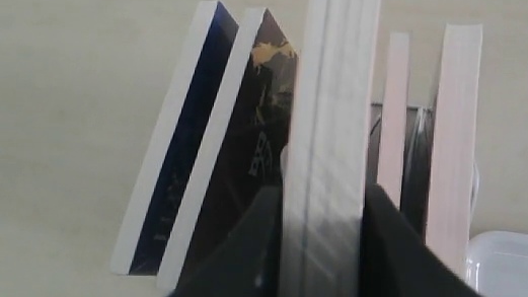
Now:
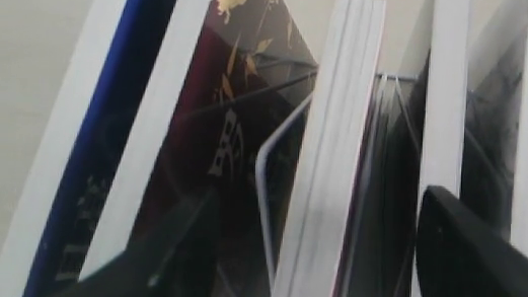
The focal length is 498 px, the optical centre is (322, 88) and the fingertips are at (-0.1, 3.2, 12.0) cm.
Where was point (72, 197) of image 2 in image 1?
[165, 185]
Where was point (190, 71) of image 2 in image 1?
[235, 105]
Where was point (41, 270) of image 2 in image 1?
[146, 232]
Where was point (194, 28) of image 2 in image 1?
[238, 78]
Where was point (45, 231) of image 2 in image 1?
[150, 206]
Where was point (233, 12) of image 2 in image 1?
[263, 66]
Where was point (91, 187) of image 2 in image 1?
[175, 180]
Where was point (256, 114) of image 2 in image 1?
[281, 135]
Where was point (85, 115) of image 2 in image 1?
[174, 132]
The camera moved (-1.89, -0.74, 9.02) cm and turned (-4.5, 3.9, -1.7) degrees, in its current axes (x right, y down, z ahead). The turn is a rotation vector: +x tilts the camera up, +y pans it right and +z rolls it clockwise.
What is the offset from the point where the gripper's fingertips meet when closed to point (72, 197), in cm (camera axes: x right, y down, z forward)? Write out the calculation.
Same point in image 1: (165, 185)
Lens distortion: small
With the camera's turn undone = (165, 185) rotated by (4.5, -3.9, 1.7) degrees = (127, 142)
Parallax in x = 127 - 72 = 55 px
Pixels from centre = 127 - 322 = -195 px
Depth = (focal length * move right - pixels from centre * move ahead) / parallax = (498 * (-1.89) - (-195) * 9.02) / 55 = (-941.22 - (-1758.9)) / 55 = 817.68 / 55 = 14.9 cm
Right of the camera = (x - centre x) * depth / focal length = (72 - 322) * 14.9 / 498 = -7.5 cm
Down from the camera = (y - centre y) * depth / focal length = (197 - 88) * 14.9 / 498 = 3.3 cm
Offset = (right, down, depth) - fingertips = (-7.5, 3.3, 14.9) - (-0.1, 3.2, 12.0) = (-7.4, 0.1, 2.9) cm
Between the fingers? no
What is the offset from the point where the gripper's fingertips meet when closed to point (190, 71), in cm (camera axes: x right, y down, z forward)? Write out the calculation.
Same point in image 1: (235, 105)
Lens distortion: small, but there's too little parallax to triangulate reliably
Depth ≈ 15.5 cm
Right of the camera = (x - centre x) * depth / focal length = (190 - 322) * 15.5 / 498 = -4.1 cm
Down from the camera = (y - centre y) * depth / focal length = (71 - 88) * 15.5 / 498 = -0.5 cm
Offset = (right, down, depth) - fingertips = (-4.1, -0.5, 15.5) - (-0.1, 3.2, 12.0) = (-4.0, -3.7, 3.5) cm
Between the fingers? no
